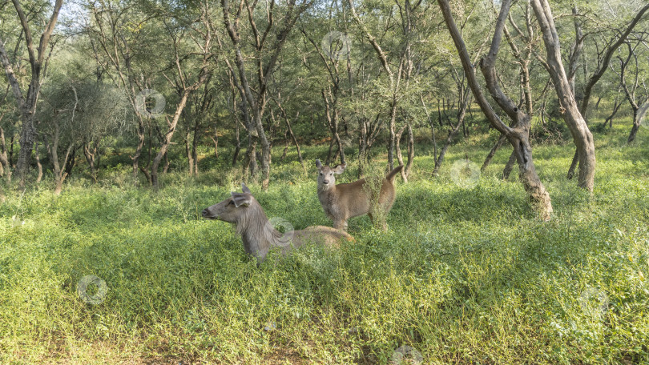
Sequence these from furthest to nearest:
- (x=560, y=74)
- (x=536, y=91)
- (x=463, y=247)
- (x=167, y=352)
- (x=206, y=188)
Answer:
(x=536, y=91) → (x=206, y=188) → (x=560, y=74) → (x=463, y=247) → (x=167, y=352)

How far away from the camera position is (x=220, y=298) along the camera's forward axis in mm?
5305

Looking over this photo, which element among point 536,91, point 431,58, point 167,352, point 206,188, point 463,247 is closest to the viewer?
point 167,352

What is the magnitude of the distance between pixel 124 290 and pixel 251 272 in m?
1.72

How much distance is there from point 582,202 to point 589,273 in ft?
18.7

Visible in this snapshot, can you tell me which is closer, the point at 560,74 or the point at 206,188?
the point at 560,74

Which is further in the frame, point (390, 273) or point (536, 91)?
point (536, 91)

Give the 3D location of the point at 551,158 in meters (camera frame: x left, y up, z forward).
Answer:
(-12.90, 1.39, 22.33)

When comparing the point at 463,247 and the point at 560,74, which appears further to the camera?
the point at 560,74

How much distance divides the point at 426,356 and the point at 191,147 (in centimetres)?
3547

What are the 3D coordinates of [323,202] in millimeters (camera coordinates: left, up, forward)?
(27, -465, 8953)

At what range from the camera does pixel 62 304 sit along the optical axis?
5297 millimetres

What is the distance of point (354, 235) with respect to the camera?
322 inches

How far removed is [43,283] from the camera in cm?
532

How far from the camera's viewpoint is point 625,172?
1543 centimetres

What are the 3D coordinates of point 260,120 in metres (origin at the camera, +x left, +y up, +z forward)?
(2.47, 2.38, 15.09)

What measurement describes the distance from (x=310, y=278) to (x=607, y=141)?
28.9 meters

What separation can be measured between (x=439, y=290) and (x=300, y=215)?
5.45m

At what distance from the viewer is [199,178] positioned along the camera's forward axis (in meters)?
26.2

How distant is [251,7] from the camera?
15.1 m

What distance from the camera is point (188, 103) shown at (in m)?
29.8

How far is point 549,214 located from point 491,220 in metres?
1.44

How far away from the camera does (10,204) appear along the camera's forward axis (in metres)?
11.4
